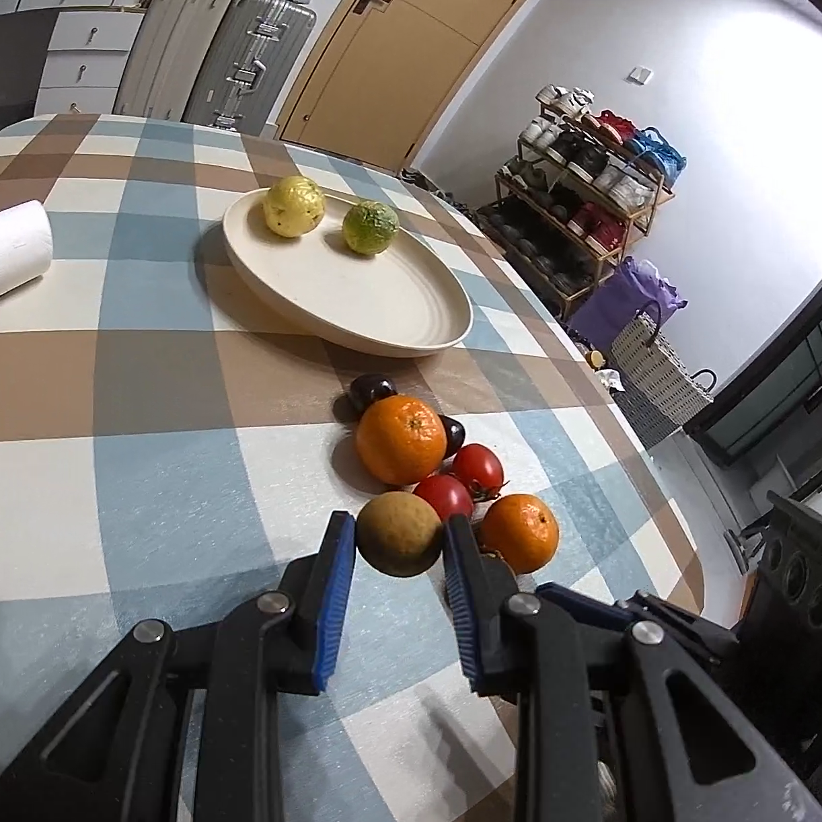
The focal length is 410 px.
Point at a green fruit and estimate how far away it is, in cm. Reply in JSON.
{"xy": [370, 227], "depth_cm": 30.4}
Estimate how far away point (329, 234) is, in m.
0.327
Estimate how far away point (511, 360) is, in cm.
35.5
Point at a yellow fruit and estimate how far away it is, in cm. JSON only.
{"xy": [295, 199], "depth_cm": 25.8}
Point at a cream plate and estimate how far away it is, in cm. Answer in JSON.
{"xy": [396, 303], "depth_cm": 30.8}
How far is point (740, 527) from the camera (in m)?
1.689
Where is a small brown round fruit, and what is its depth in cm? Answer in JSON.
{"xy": [400, 530], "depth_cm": 11.8}
